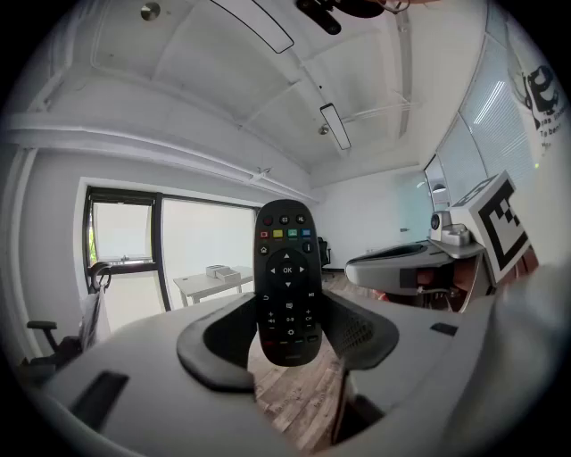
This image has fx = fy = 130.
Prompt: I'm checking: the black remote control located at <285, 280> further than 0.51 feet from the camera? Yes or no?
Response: No.

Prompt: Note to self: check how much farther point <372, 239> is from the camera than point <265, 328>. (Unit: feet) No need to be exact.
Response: 9

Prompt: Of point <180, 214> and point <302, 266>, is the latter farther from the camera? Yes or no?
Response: No.

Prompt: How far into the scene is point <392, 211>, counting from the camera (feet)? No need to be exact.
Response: 9

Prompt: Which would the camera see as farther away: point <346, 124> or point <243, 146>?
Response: point <346, 124>

